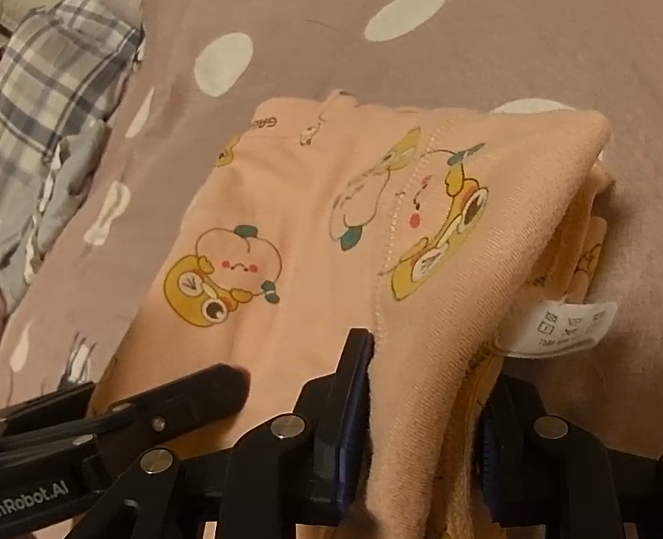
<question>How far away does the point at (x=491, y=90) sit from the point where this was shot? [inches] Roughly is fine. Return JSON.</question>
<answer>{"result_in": 8}</answer>
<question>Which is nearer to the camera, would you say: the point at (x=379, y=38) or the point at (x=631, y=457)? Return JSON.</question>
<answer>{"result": "point at (x=631, y=457)"}</answer>
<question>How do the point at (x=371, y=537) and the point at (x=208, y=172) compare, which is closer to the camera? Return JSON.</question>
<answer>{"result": "point at (x=371, y=537)"}</answer>
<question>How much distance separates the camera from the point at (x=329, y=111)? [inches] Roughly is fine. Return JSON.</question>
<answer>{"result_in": 8}</answer>
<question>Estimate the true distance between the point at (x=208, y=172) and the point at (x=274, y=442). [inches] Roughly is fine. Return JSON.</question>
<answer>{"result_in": 11}</answer>
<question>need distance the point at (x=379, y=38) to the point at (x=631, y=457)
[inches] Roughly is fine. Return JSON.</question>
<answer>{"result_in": 12}</answer>
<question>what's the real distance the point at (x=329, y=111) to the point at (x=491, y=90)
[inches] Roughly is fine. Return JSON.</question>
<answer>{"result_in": 3}</answer>
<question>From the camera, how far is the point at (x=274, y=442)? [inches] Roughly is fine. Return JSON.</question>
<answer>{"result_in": 3}</answer>
